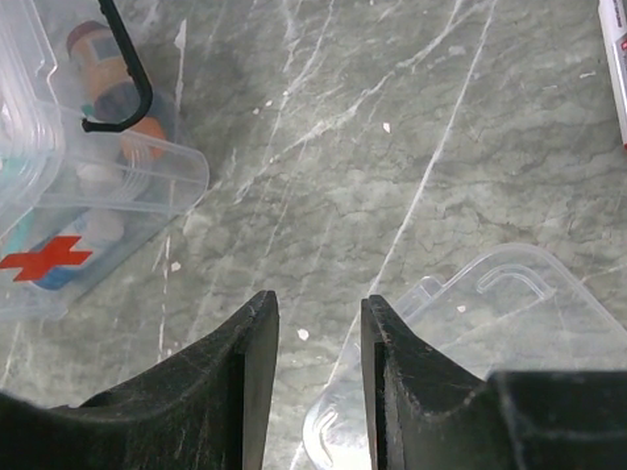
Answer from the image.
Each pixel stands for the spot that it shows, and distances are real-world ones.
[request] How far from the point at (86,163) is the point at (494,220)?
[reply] 211 millimetres
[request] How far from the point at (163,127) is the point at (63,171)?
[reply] 107 millimetres
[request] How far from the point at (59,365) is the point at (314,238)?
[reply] 259 millimetres
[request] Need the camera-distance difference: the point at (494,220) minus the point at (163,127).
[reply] -101 millimetres
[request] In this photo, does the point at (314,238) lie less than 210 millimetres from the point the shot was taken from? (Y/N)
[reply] N
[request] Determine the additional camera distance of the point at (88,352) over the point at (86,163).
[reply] 139 millimetres
